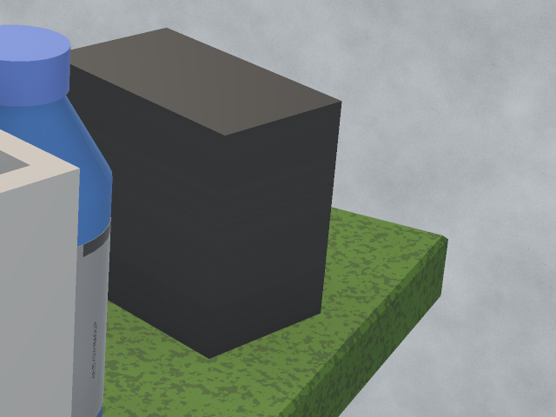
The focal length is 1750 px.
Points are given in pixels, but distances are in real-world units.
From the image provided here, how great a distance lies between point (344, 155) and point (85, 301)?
1.790ft

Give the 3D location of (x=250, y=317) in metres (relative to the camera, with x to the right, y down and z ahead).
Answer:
(-0.009, 0.037, 0.597)

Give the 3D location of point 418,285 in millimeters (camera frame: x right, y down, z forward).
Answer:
(54, 29, 670)

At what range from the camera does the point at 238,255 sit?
0.581m

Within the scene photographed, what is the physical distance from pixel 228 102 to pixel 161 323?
8.1 cm

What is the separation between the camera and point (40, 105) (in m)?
0.478

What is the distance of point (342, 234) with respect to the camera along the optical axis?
687 millimetres

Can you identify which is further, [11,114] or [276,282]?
[276,282]

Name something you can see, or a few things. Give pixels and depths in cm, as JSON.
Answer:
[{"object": "block", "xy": [209, 186], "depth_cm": 56.6}]

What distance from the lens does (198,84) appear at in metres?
0.595

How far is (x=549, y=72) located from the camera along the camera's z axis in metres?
0.960

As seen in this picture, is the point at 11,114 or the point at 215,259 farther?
the point at 215,259

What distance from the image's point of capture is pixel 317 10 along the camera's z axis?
1005 millimetres

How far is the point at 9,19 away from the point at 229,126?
22.13 inches

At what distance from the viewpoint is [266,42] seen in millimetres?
1026

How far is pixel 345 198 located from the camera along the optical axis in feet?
3.415

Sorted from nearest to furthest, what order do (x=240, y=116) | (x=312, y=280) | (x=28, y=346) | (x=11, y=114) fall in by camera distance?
(x=28, y=346), (x=11, y=114), (x=240, y=116), (x=312, y=280)

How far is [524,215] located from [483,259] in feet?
0.127
